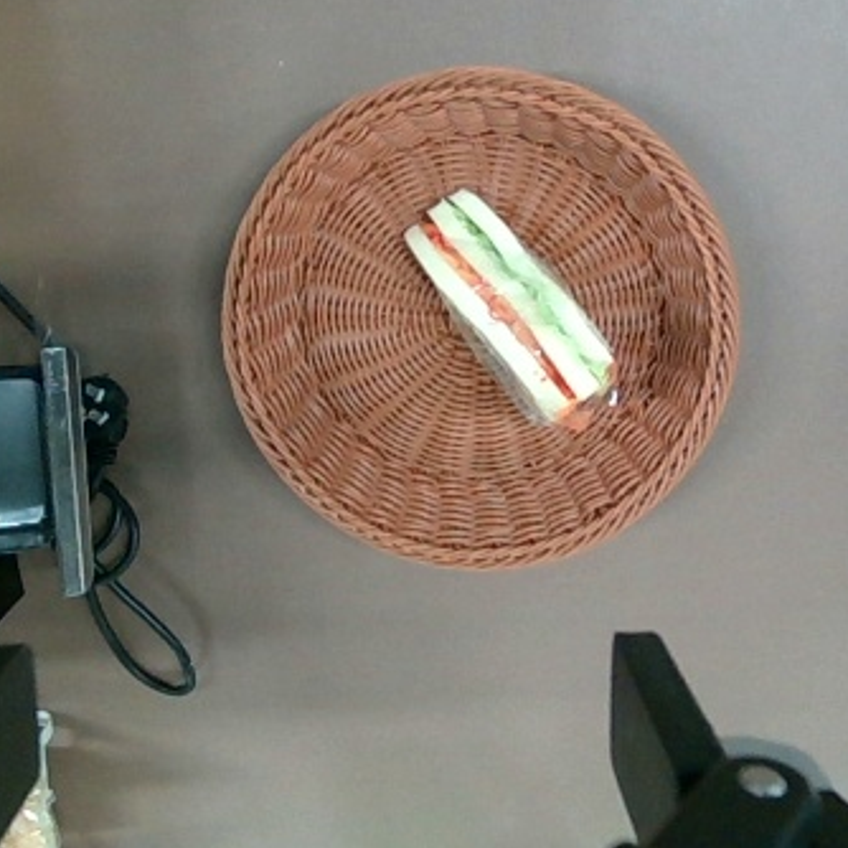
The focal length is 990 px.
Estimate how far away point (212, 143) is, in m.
0.595
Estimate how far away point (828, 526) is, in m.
0.638
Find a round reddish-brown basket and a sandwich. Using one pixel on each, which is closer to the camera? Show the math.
Round reddish-brown basket: at (328, 328), depth ≈ 60.7 cm
Sandwich: at (511, 316), depth ≈ 51.0 cm
Compare the depths: 51.0 < 60.7
Closer: sandwich
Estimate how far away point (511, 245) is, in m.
0.532
